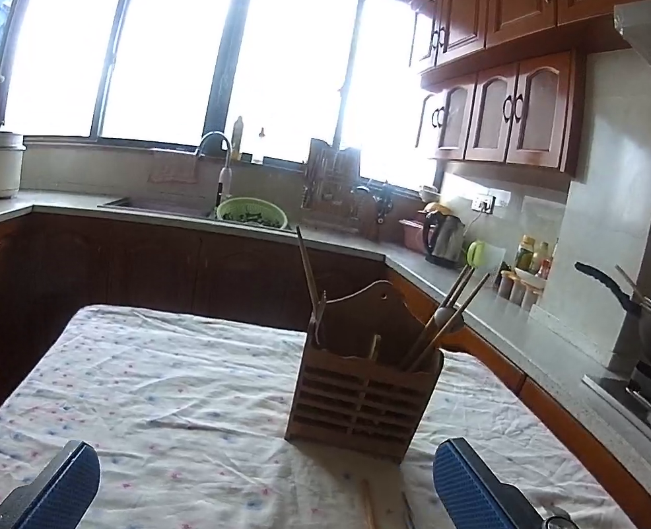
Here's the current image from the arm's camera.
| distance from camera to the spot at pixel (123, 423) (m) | 0.37 |
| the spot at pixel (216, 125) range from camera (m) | 2.09 |
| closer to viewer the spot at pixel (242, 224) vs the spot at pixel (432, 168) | spot at pixel (242, 224) |
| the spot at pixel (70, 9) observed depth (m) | 1.72 |
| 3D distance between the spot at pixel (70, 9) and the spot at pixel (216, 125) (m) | 1.22 |
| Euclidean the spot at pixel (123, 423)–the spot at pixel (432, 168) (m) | 2.31 |
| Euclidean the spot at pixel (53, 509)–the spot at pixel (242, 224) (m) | 1.57 |
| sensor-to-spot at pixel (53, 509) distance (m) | 0.06 |
